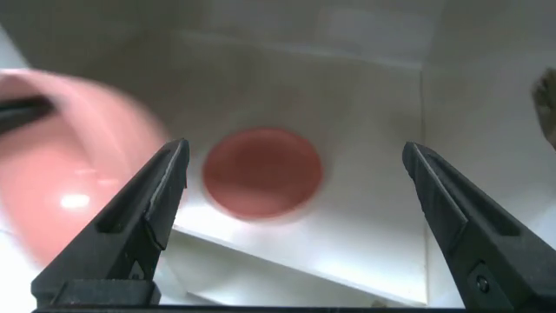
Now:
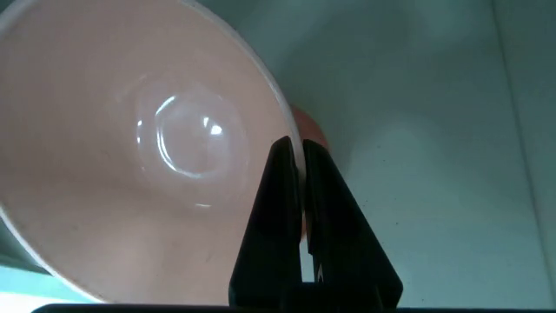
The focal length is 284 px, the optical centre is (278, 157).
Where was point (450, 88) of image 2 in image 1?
[390, 144]
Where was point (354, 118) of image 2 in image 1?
[336, 152]
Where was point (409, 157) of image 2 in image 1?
[363, 175]
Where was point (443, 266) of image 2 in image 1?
[373, 225]
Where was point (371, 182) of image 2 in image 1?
[341, 184]
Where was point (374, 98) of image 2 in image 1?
[348, 143]
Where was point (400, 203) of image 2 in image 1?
[355, 196]
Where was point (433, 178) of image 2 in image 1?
[374, 186]
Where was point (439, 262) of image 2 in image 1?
[371, 223]
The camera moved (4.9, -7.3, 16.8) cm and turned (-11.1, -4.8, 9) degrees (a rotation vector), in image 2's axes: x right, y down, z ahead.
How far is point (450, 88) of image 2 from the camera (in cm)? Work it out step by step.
Match in image 1: (390, 144)
Lens distortion: small
With the camera's turn undone = (390, 144) rotated by (11.1, 4.8, -9) degrees = (415, 65)
Shift in x = 415 − 450 = -35 px
Pixels from centre = 415 − 278 = 137 px
Depth = (focal length × move right − pixels from centre × move ahead) / shift = (284 × 4.9 − 137 × 16.8) / (-35) = (1391.6 − 2301.6) / (-35) = -910 / (-35) = 26.0 cm
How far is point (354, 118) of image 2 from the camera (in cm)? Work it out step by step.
Match in image 1: (336, 152)
Lens distortion: small
With the camera's turn undone = (336, 152) rotated by (11.1, 4.8, -9) degrees = (357, 84)
Shift in y = 84 − 118 = -34 px
Pixels from centre = 84 − 157 = -73 px
Depth = (focal length × move down − pixels from centre × move ahead) / shift = (284 × (-7.3) − (-73) × 16.8) / (-34) = (-2073.2 − (-1226.4)) / (-34) = -846.8 / (-34) = 24.9 cm
